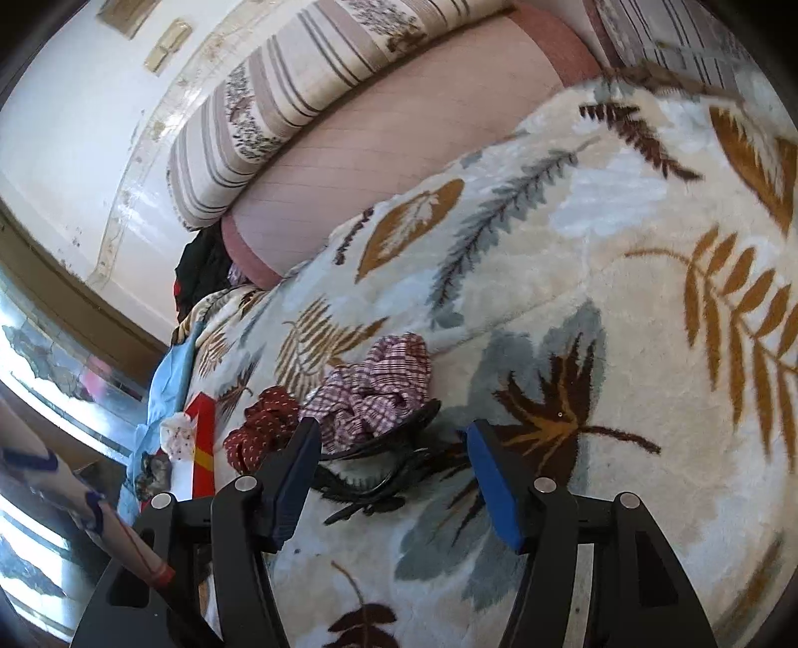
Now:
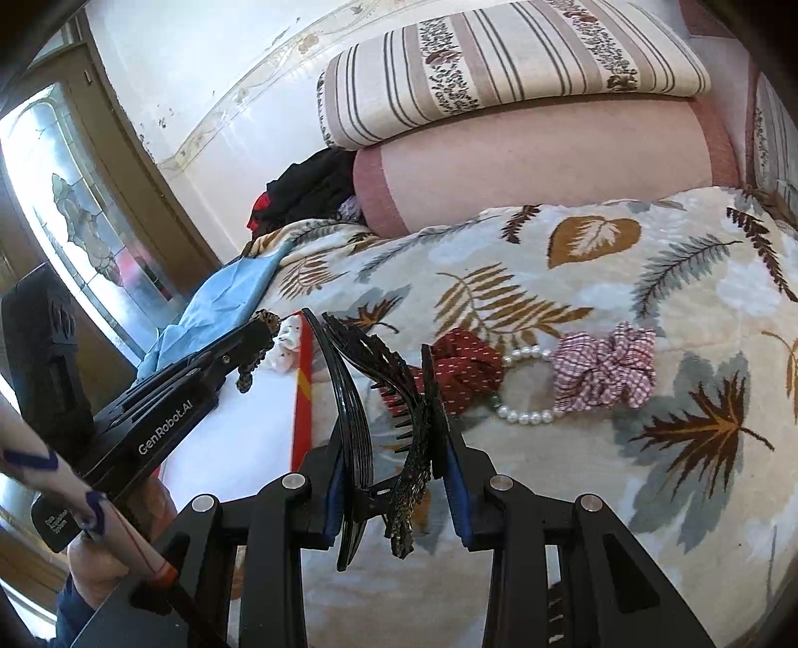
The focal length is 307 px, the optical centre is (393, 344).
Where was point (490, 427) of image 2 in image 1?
hidden
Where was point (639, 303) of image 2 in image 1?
[438, 289]
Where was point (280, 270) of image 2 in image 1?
[198, 351]
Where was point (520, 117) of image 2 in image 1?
[329, 127]
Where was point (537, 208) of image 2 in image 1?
[372, 209]
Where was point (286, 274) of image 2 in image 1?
[201, 354]
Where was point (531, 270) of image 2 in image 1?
[344, 292]
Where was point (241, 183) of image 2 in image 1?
[159, 273]
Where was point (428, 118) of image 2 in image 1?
[249, 173]
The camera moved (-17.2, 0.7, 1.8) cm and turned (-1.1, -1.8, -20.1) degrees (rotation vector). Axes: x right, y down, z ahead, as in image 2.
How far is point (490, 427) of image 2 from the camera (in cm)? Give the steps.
Same point in image 1: hidden, so can't triangulate
Depth by eye ~ 21.3 cm
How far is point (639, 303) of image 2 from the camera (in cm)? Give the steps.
Same point in image 1: (438, 289)
Lens distortion: too large to triangulate
Depth by eye ~ 21.6 cm
